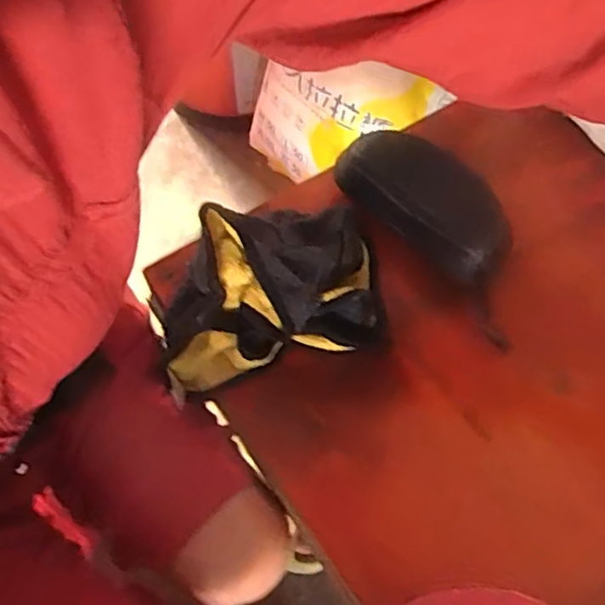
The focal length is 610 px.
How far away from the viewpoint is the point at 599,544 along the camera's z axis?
41.8cm

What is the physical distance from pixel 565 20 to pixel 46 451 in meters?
0.401

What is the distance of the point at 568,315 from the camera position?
1.615ft

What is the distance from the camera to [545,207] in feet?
1.756

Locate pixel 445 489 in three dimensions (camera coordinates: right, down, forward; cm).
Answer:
(10.2, 13.3, 43.3)

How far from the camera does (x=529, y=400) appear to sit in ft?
1.510

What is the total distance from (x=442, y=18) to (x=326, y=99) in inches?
24.26

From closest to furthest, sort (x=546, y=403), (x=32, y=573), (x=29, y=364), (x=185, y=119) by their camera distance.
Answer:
(x=29, y=364) < (x=32, y=573) < (x=546, y=403) < (x=185, y=119)

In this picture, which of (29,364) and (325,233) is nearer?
(29,364)

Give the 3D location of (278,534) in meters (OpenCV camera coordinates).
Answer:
(-0.017, 0.163, 0.429)

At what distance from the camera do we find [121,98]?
21.5 centimetres

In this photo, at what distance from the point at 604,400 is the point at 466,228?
0.545 feet

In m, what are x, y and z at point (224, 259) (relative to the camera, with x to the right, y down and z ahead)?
(-0.056, -0.031, 0.436)

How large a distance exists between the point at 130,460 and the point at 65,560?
0.082m

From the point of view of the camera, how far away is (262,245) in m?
0.431

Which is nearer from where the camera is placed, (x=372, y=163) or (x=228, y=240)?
(x=228, y=240)

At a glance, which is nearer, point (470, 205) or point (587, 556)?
point (587, 556)

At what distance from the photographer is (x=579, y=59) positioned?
0.277 meters

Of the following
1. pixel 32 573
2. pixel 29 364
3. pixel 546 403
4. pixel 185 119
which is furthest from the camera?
pixel 185 119

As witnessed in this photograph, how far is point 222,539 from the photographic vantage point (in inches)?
16.46

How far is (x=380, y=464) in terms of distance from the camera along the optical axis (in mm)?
439

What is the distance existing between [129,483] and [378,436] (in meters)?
0.181

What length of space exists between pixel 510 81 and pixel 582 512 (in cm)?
30.3
